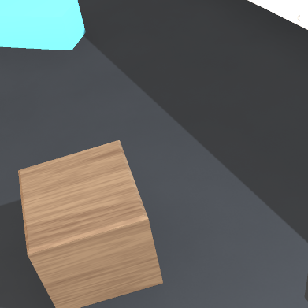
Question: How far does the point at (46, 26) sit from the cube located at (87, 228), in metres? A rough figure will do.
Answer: 0.23 m.

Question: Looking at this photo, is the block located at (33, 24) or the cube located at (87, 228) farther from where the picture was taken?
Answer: The block.

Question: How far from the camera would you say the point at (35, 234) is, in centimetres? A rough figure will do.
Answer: 19 cm.

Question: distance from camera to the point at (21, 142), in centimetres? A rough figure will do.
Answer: 31 cm.

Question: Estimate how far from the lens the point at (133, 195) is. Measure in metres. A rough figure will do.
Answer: 0.20 m.

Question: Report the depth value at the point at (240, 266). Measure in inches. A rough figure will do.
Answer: 9 in.

